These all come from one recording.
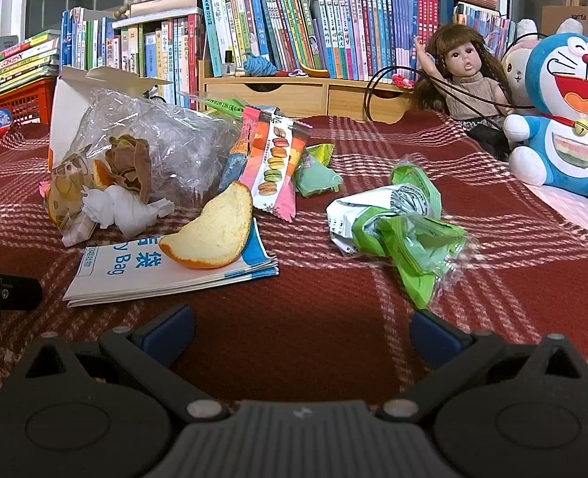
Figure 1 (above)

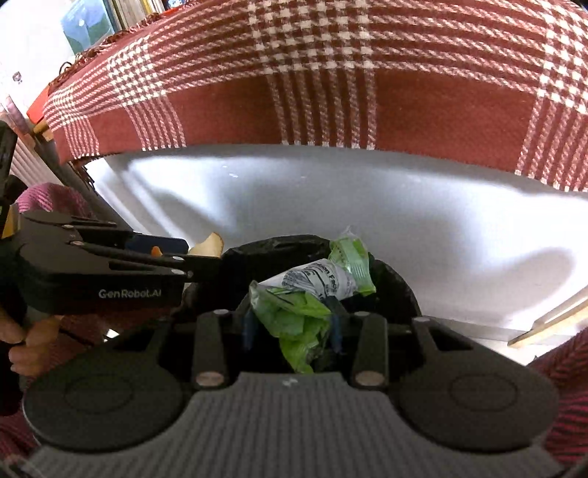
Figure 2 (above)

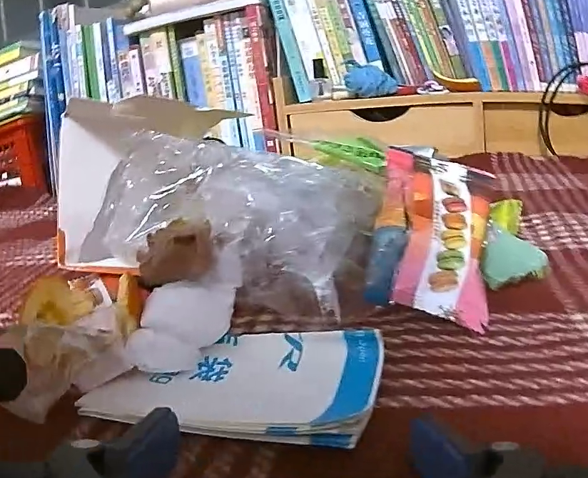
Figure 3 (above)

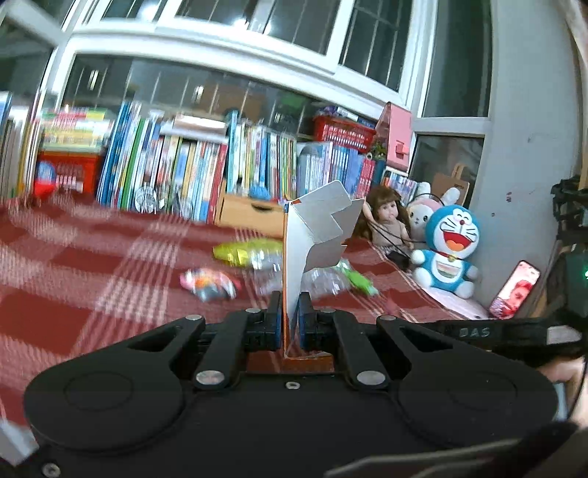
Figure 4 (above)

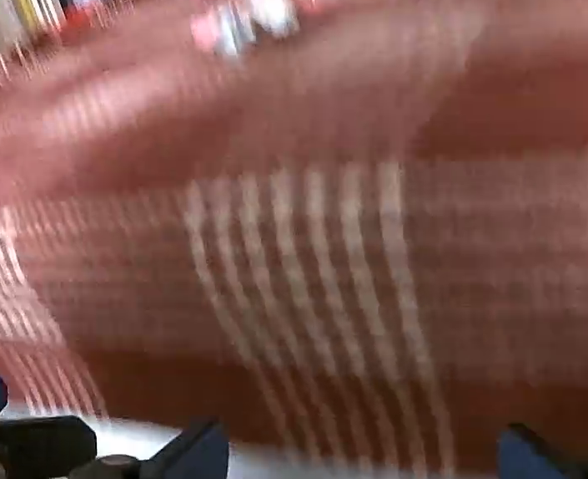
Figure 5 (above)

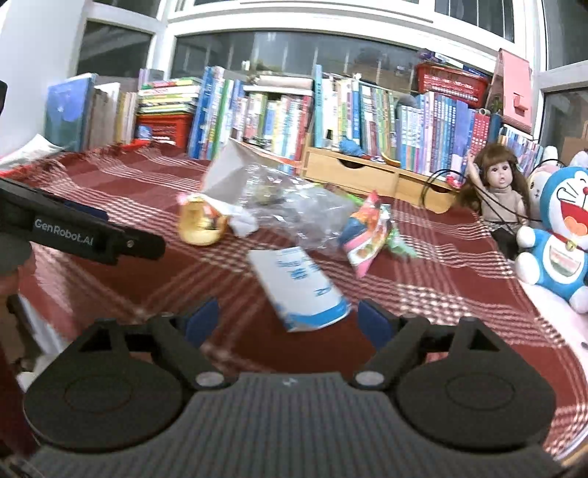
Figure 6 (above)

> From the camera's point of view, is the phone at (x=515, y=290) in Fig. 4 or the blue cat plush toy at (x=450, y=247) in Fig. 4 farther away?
The more distant is the blue cat plush toy.
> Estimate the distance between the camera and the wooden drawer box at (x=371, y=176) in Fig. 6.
Around 671 millimetres.
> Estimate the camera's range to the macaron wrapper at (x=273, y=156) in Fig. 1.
Roughly 232 millimetres from the viewpoint.
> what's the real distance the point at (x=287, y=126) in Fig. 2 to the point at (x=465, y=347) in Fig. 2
They're about 204 millimetres apart.
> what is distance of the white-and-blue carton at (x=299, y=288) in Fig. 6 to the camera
The camera is 243 millimetres from the white-and-blue carton at (x=299, y=288) in Fig. 6.
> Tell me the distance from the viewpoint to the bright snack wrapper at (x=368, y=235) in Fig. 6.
I'd say 266 millimetres.
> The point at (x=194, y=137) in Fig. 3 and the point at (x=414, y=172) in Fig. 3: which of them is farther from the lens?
The farther one is the point at (x=194, y=137) in Fig. 3.
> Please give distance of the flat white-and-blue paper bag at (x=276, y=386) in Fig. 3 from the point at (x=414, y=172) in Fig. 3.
122 millimetres
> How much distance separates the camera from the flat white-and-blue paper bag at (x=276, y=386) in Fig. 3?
Its depth is about 191 millimetres.
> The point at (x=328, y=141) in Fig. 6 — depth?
The camera is 717 millimetres from the point at (x=328, y=141) in Fig. 6.
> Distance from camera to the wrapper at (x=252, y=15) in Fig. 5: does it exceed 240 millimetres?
Yes.
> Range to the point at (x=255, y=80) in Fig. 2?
Approximately 190 millimetres.
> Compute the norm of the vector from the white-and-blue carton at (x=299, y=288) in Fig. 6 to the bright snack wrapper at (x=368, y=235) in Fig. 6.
Straight line: 87 millimetres.
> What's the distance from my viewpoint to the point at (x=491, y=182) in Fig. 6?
488 millimetres.
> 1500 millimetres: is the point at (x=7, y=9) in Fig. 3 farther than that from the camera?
No.
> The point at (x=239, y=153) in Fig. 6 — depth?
I'd estimate 319 millimetres.
